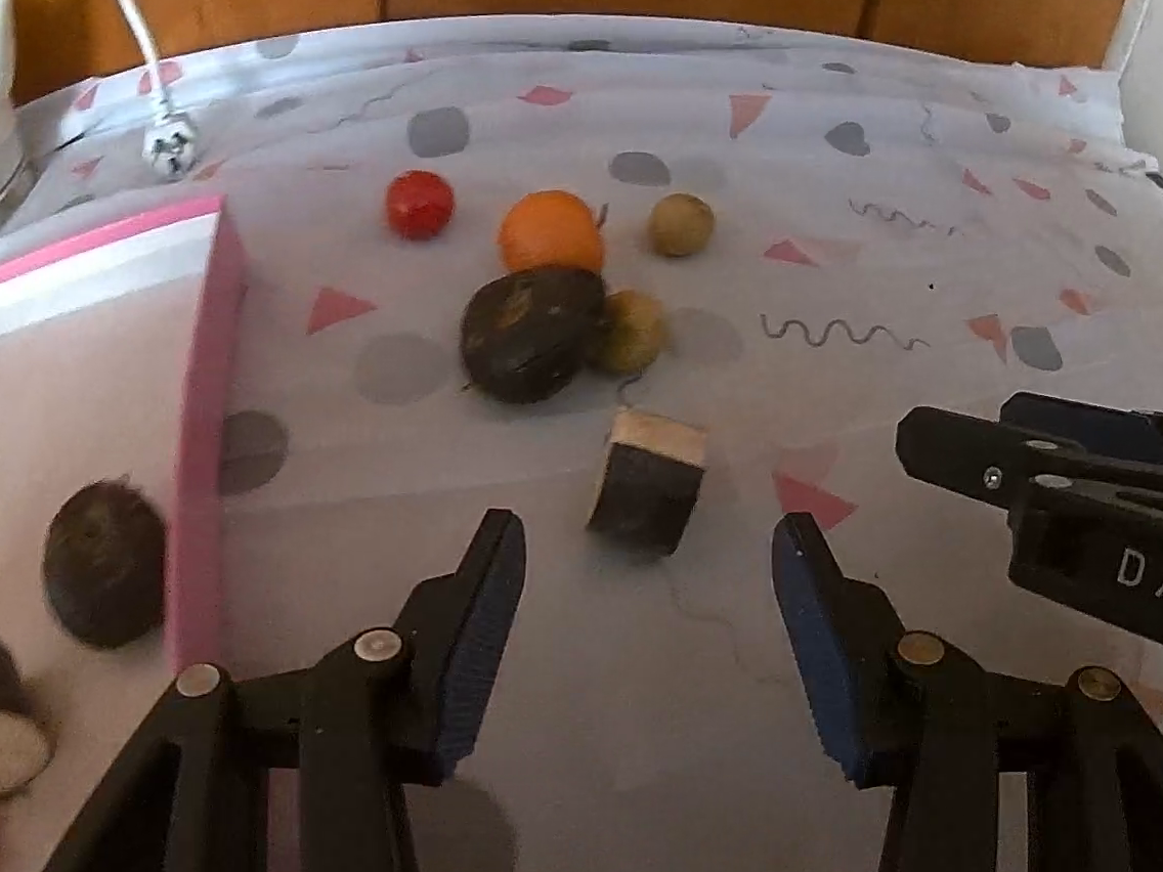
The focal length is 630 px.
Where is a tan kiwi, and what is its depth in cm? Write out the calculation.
Pixel: (680, 223)
Endpoints: (647, 225), (716, 225)
Span in pixels = 716 - 647 = 69 px
Real span ≈ 2.8 cm
Depth = focal length · real span / span in pixels = 630 · 2.8 / 69 = 25.6 cm
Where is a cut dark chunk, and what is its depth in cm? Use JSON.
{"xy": [648, 484], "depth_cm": 13.9}
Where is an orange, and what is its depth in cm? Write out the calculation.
Pixel: (551, 230)
Endpoints: (498, 230), (600, 231)
Span in pixels = √((600 - 498)² + (231 - 230)²) = 102 px
Real span ≈ 3.5 cm
Depth = focal length · real span / span in pixels = 630 · 3.5 / 102 = 21.6 cm
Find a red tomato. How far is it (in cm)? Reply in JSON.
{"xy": [420, 202], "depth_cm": 22.6}
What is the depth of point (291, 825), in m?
0.091
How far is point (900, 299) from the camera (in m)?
0.252
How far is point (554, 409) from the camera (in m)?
0.185
